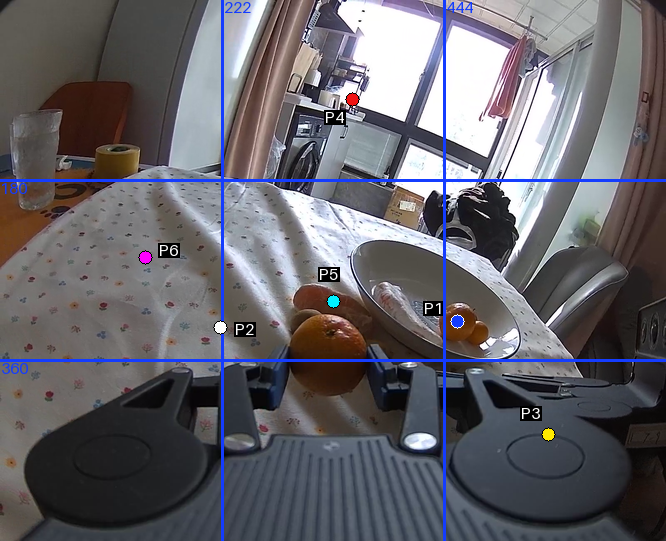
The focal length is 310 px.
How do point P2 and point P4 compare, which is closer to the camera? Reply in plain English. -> Going with point P2.
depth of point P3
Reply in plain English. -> It's roughly 51 mm from the lens.
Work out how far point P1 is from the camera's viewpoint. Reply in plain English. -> The depth is 284 mm.
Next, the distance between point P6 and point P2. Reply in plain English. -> Roughly 115 mm in a straight line.
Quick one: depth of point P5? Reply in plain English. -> 270 mm.
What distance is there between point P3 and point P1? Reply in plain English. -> About 244 mm, straight-line.
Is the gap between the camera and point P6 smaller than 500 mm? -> Yes
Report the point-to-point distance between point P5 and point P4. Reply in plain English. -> Best guess: 2753 mm.
